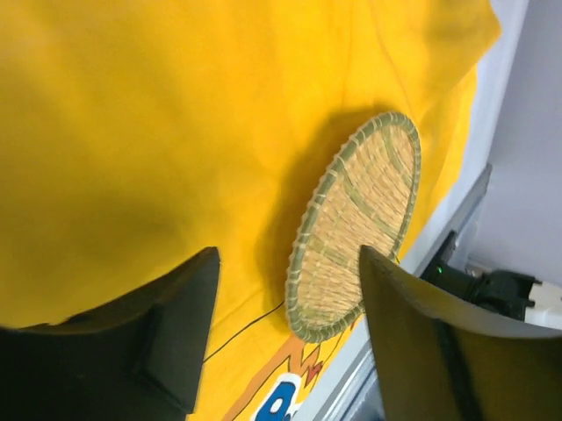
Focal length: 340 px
The Euclidean distance from the spot at pixel (12, 219) to the cloth at (133, 114) measures forty-six millimetres.
In terms of distance to the camera, between the spot at pixel (32, 110) and the cloth at (133, 114) the larger belongs to the cloth at (133, 114).
Between the spot at pixel (258, 303) and the spot at pixel (280, 60), the one more in the foreground is the spot at pixel (280, 60).
Of the spot at pixel (69, 74) and the spot at pixel (84, 299), the camera is closer to the spot at pixel (69, 74).
The z-distance from the camera to the spot at pixel (12, 219) is ninety-five millimetres.
The camera sees the spot at pixel (146, 409) at a depth of seventy-eight millimetres.
The vector from the spot at pixel (32, 110) to the spot at pixel (69, 74) has a length of fourteen millimetres.
